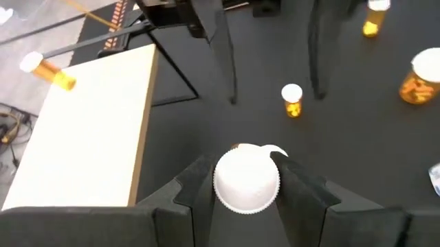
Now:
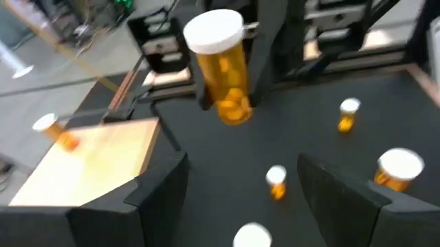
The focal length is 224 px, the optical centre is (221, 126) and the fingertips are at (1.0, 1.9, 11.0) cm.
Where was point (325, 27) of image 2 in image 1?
out of view
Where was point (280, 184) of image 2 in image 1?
[297, 101]
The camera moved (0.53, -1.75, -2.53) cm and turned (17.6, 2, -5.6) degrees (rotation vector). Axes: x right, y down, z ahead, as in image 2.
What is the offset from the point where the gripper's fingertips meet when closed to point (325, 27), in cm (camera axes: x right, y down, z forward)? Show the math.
In image 1: out of view, so can't triangulate
Estimated depth ~ 15.8 cm
Right of the camera = (x - centre x) * depth / focal length = (325 - 221) * 15.8 / 224 = 7.3 cm
Down from the camera = (y - centre y) * depth / focal length = (27 - 126) * 15.8 / 224 = -7.0 cm
Offset = (right, down, depth) - fingertips = (7.3, -7.0, 15.8) - (1.0, 1.9, 11.0) = (6.3, -8.9, 4.8) cm
Between the fingers? no
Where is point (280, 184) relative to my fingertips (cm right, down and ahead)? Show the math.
In image 1: (297, 101)
Lens distortion: small
With the camera's turn undone = (297, 101) rotated by (-17.6, -2, 5.6) degrees = (288, 178)
Shift in x = 288 - 280 = 8 px, too small to triangulate
Estimated depth ~ 34.2 cm
Right of the camera ~ 9.0 cm
Down from the camera ~ 9.1 cm
Offset = (right, down, depth) - fingertips = (9.0, 9.1, 34.2) - (1.0, 1.9, 11.0) = (8.0, 7.2, 23.2) cm
Between the fingers? no
